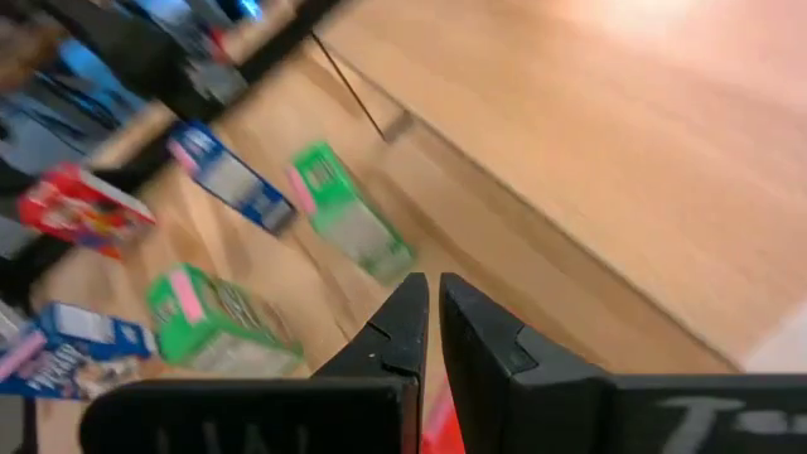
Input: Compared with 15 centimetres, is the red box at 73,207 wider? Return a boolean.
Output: False
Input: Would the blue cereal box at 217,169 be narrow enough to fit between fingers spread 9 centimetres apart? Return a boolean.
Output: True
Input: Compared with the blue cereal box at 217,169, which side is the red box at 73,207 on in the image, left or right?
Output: left
